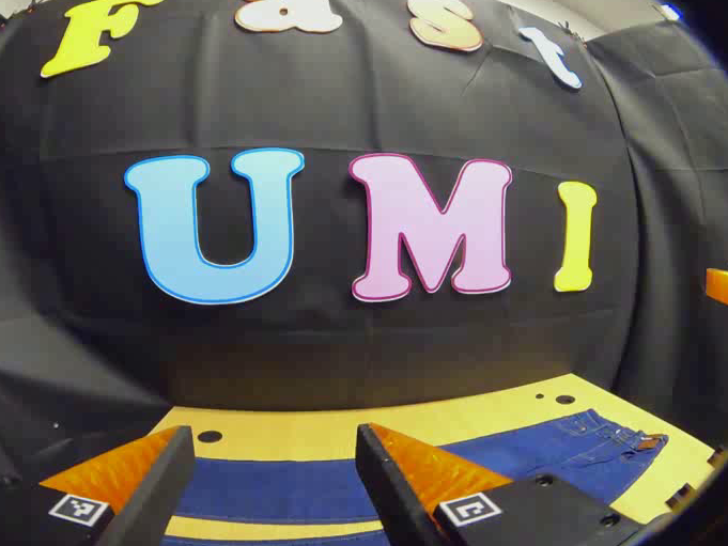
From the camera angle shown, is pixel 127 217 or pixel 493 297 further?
pixel 493 297

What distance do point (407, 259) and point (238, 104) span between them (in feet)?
1.533

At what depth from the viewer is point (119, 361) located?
611 mm

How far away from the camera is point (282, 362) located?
683 millimetres

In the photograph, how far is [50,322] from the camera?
1.724 ft

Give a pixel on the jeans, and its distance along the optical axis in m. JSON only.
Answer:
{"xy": [279, 493], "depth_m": 0.447}

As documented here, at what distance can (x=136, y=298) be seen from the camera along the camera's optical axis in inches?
22.61

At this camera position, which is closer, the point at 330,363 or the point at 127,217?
the point at 127,217

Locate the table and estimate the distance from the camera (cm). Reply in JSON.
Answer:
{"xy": [279, 432], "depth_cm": 66.2}

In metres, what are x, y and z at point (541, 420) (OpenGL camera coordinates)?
(0.460, -0.391, -0.685)

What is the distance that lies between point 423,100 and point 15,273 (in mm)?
1005

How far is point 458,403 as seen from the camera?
813 mm

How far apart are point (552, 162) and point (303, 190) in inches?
23.79

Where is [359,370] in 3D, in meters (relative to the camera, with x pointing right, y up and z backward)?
(-0.002, -0.240, -0.725)

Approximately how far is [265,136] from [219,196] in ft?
0.501

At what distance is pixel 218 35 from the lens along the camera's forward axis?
507 mm

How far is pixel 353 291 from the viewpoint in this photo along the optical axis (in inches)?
25.69

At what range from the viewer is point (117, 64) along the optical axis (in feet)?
1.496
